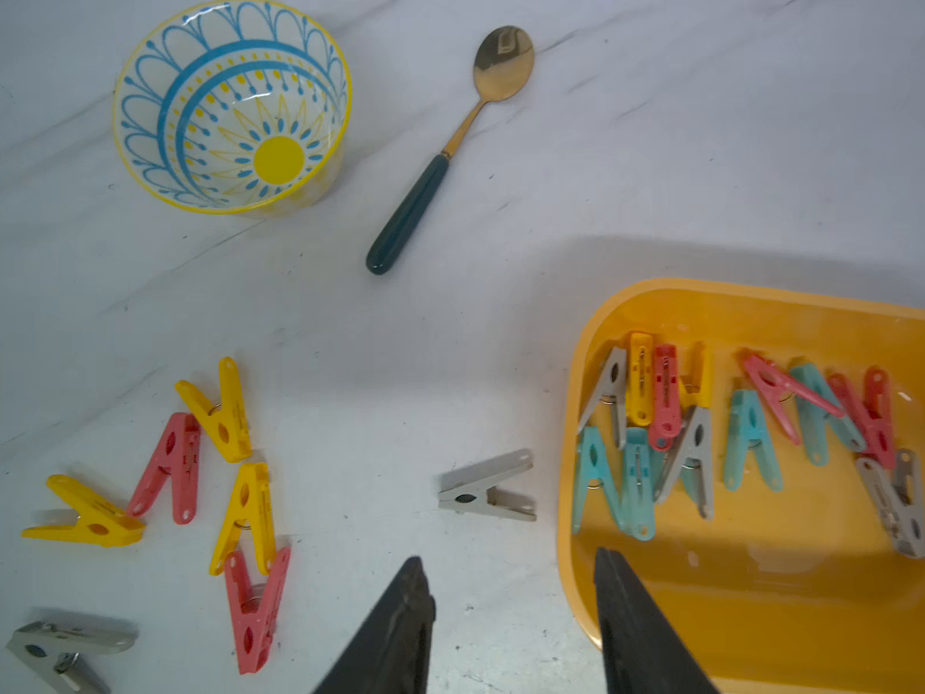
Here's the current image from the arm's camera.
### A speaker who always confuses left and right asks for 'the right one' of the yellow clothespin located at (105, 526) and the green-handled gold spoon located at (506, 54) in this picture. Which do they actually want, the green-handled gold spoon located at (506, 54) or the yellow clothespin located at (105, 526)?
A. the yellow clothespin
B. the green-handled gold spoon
A

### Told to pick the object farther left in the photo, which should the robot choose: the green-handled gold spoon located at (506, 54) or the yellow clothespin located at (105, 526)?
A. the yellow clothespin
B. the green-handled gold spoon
A

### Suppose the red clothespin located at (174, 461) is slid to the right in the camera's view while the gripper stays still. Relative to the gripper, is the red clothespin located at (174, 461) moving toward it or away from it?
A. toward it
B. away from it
A

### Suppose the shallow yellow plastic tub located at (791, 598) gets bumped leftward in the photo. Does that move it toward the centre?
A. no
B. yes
B

